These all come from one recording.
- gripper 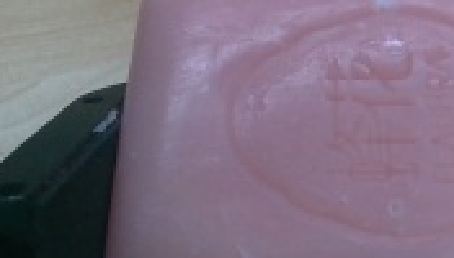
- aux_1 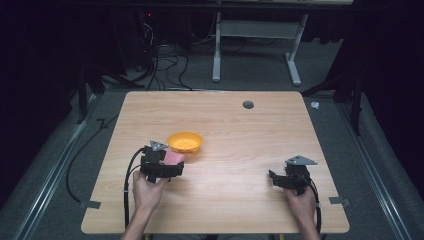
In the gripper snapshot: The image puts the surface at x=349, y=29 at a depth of 3.1 inches.
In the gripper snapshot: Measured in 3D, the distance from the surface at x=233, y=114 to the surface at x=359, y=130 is 0.7 inches.
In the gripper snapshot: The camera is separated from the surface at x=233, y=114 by 3.1 inches.
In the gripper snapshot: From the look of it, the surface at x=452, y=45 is 3.0 inches from the camera.
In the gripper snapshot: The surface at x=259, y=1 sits 3.3 inches from the camera.
